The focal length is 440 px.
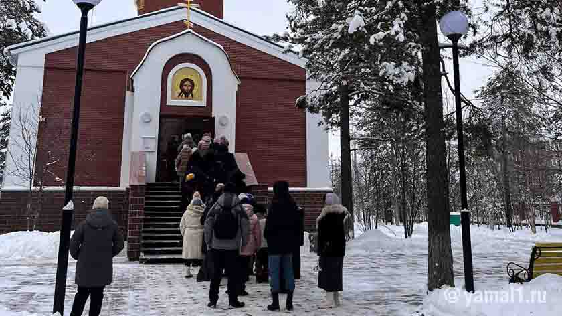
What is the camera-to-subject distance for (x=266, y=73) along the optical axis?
17250 millimetres

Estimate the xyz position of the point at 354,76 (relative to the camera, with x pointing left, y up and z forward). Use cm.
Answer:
(-162, 178, 963)

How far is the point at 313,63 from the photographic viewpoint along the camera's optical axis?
37.1ft

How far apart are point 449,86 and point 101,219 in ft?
19.4

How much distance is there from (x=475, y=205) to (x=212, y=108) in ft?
87.9

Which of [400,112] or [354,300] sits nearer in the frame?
[354,300]

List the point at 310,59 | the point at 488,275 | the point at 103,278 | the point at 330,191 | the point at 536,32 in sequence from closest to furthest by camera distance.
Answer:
the point at 103,278
the point at 536,32
the point at 488,275
the point at 310,59
the point at 330,191

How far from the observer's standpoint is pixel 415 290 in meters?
7.55

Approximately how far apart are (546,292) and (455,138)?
395cm

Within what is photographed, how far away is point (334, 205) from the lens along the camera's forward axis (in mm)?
6344

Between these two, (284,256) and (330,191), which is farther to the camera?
(330,191)

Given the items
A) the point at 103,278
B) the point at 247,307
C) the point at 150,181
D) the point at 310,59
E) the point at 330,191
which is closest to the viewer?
the point at 103,278

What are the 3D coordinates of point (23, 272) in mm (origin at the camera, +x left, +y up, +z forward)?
(5294, -2341, 9016)

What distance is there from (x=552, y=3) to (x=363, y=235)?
9409 millimetres

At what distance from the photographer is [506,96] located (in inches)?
378

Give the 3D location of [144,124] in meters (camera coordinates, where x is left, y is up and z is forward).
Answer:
(4.47, 1.09, 14.42)

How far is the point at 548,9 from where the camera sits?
6.93 metres

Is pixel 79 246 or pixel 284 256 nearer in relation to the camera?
pixel 79 246

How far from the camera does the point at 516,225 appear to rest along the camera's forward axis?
30875 millimetres

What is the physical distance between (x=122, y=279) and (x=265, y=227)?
11.8 feet

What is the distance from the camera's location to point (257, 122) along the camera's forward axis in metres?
16.9

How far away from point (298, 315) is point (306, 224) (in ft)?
34.7

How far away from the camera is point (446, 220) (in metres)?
6.78
